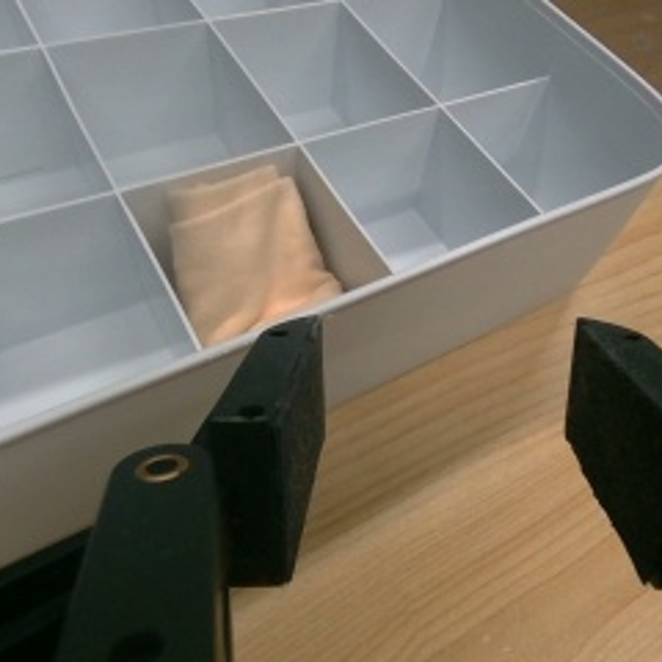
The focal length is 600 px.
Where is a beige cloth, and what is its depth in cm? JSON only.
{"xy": [246, 257], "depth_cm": 18.8}
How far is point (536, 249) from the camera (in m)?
0.188
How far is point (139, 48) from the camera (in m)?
0.229
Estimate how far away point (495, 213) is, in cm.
22.7
